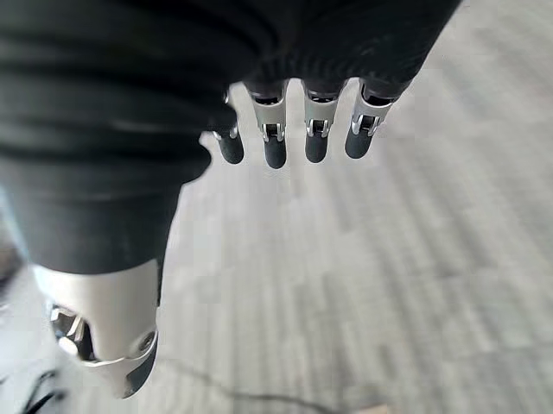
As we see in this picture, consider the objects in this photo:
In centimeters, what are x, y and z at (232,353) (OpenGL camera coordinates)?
(-9.6, -40.0, -82.0)

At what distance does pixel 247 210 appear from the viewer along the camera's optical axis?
3.386 ft

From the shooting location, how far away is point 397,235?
0.669m

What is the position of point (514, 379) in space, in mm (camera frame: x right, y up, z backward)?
(431, -275, -459)

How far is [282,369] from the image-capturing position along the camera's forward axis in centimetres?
70.2

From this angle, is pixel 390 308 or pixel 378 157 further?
pixel 378 157

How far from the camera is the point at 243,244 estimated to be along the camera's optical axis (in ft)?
3.185

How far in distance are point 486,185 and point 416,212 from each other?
148 mm

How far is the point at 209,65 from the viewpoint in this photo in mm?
51

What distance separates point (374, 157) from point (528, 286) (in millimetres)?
455

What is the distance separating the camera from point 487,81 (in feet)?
2.245

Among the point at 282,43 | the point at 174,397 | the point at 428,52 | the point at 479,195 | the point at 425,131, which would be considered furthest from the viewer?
the point at 174,397

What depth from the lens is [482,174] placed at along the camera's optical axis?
2.011ft

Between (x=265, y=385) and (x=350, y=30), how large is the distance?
31.79 inches

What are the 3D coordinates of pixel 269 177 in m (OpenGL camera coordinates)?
(0.020, 0.165, -1.028)

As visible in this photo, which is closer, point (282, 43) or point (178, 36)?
point (178, 36)

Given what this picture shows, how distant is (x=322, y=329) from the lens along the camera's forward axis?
68.1 cm

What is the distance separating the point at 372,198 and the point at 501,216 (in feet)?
0.887

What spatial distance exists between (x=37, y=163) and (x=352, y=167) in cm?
85.0

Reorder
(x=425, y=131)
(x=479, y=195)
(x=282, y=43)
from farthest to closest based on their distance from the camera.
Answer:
(x=425, y=131) > (x=479, y=195) > (x=282, y=43)

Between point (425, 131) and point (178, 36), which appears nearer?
point (178, 36)

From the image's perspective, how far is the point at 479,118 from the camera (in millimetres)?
662

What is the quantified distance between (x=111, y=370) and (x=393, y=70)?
0.140 meters
